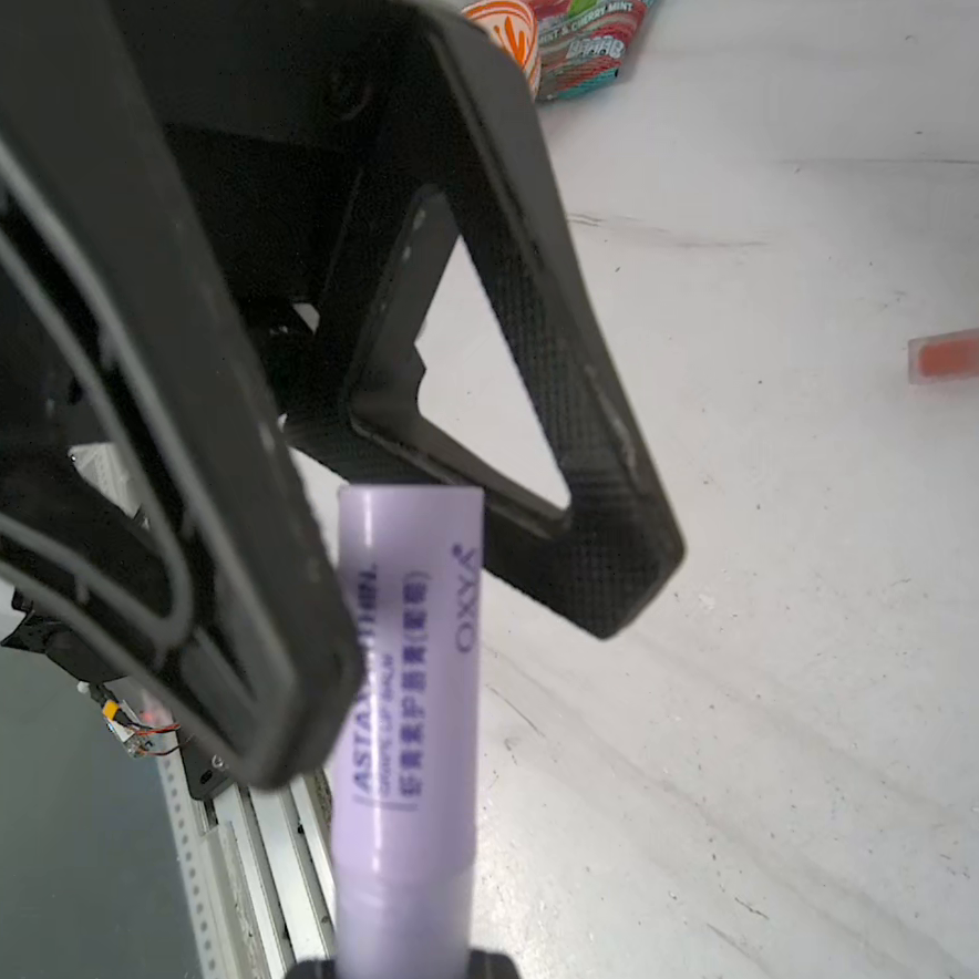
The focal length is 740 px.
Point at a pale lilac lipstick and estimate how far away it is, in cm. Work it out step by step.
Pixel: (406, 714)
Edges: (332, 855), (476, 858)
Apparent size = √((476 − 332)² + (858 − 855)²) = 144 px
Real size ≈ 1.5 cm
Distance = focal length × real size ÷ apparent size = 740 × 1.5 ÷ 144 = 7.7 cm
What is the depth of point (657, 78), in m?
0.474
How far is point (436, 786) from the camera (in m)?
0.077
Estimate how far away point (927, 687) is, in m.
0.295
